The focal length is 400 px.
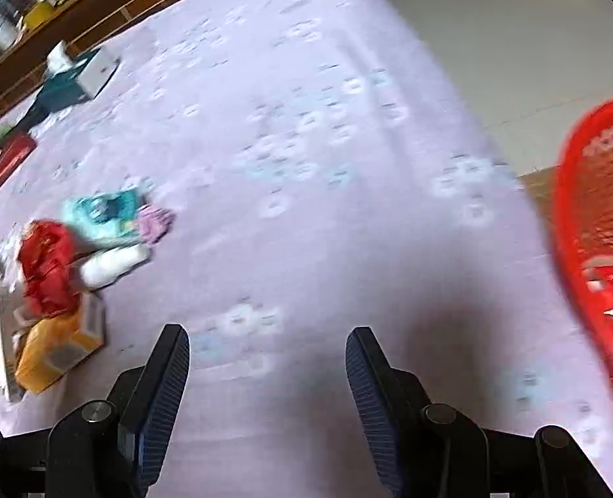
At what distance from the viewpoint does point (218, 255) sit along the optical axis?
292mm

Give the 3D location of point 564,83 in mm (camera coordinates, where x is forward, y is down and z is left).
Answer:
(1164, -583, -963)

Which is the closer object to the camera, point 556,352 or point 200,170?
point 556,352

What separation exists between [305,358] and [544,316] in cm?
13.7

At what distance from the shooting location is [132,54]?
58.4cm

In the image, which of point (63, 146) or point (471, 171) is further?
point (63, 146)

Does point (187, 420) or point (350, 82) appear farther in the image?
point (350, 82)

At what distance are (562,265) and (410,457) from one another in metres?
0.182

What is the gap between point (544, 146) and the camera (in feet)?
3.574

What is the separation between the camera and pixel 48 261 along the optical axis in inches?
10.96

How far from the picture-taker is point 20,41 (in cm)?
89.8

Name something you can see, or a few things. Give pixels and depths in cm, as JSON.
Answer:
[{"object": "table", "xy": [307, 107], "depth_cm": 34.4}]

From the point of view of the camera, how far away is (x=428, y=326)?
21.0 centimetres

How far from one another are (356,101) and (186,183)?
167 mm

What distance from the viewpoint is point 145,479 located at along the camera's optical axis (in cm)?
6.8

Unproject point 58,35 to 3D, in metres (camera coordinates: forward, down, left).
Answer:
(0.923, -0.650, 0.740)

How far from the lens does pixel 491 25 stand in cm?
143.1
